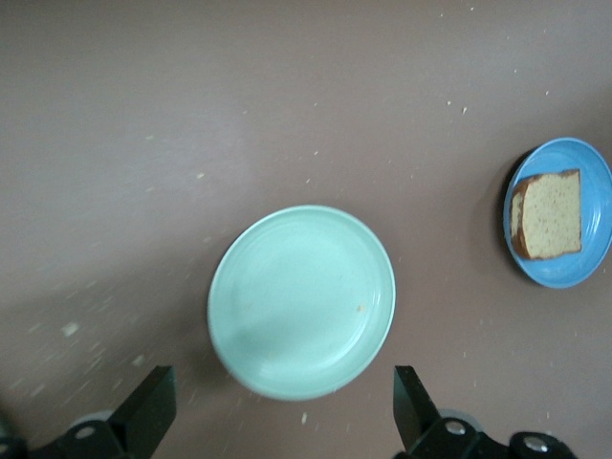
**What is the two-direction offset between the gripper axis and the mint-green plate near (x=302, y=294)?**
Right 0.3 centimeters; down 2.2 centimeters.

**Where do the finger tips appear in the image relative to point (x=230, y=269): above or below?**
Below.

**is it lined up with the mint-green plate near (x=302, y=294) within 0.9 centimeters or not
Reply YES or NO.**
NO.

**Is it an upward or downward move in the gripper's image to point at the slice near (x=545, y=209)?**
Up.

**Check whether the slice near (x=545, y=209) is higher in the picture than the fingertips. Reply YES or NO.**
YES.

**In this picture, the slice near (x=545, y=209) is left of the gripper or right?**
Right.

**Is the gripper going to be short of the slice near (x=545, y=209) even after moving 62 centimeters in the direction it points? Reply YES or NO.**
NO.

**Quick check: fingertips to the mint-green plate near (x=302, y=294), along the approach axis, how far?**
22.8 centimeters.

